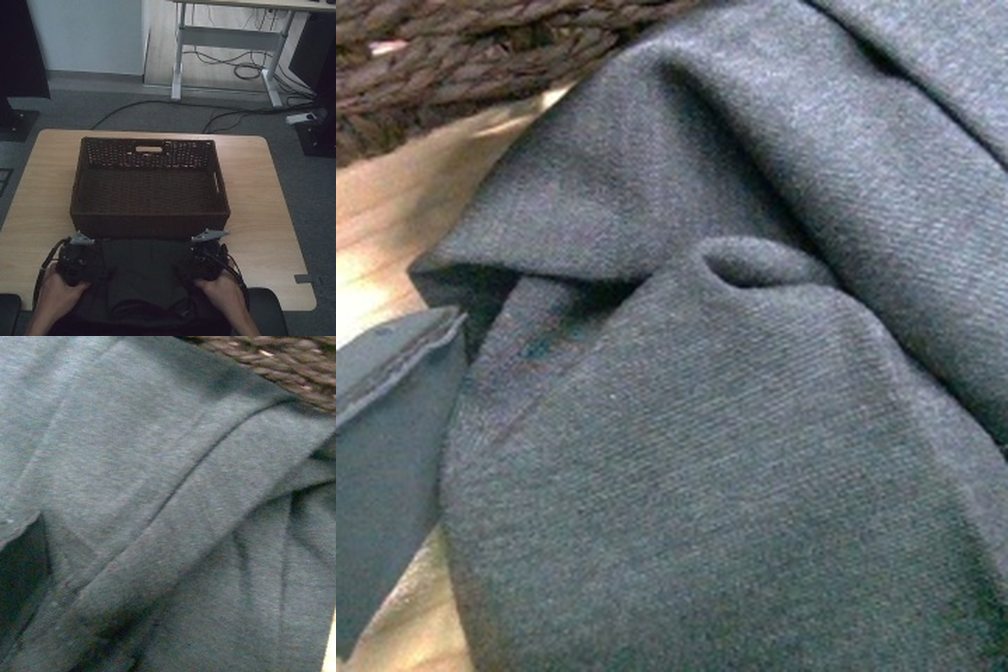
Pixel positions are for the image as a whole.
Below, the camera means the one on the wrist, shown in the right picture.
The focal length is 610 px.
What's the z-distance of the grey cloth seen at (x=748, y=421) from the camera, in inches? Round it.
3
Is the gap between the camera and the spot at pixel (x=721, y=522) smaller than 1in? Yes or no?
No.
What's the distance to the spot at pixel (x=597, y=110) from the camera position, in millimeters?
76
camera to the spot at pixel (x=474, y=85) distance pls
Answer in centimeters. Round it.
11
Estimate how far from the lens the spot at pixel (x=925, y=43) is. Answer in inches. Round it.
3
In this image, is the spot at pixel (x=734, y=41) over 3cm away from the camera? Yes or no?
Yes.
